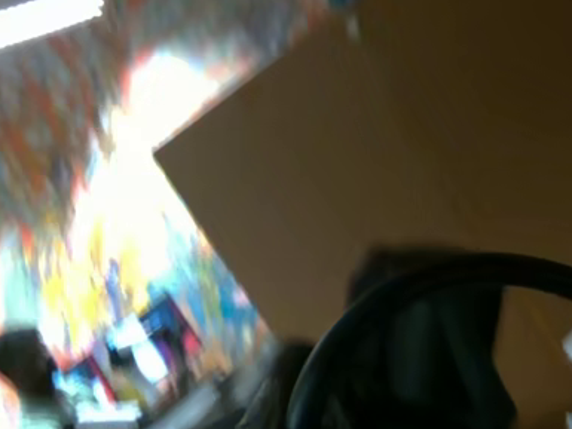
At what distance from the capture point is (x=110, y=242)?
2.552m

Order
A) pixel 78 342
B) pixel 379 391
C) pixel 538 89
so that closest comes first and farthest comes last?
1. pixel 379 391
2. pixel 538 89
3. pixel 78 342

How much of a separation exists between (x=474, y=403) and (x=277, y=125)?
2.126 feet

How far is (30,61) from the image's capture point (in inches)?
98.56

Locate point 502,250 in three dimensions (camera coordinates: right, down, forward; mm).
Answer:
(354, 58, 771)

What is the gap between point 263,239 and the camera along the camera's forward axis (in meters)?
0.835

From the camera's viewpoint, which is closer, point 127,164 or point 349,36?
point 349,36

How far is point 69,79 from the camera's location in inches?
97.17

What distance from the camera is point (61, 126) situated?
2.521 metres

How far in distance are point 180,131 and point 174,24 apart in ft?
5.538

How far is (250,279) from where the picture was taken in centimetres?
85.0

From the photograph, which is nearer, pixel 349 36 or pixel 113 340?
pixel 349 36

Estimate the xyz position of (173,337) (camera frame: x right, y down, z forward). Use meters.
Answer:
(-0.576, 0.633, 2.478)

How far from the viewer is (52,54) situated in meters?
2.468

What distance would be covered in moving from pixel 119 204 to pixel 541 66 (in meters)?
2.184

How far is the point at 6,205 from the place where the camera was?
2.671 m

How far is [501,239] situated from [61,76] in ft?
7.784

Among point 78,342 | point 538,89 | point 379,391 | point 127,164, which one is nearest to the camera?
point 379,391

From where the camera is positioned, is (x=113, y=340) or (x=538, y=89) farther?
(x=113, y=340)

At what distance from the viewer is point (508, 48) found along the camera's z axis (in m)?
0.730

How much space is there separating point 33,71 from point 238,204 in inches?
85.89

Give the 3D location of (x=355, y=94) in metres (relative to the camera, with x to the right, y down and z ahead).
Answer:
(0.113, -0.193, 0.778)

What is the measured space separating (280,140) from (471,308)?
2.084 ft
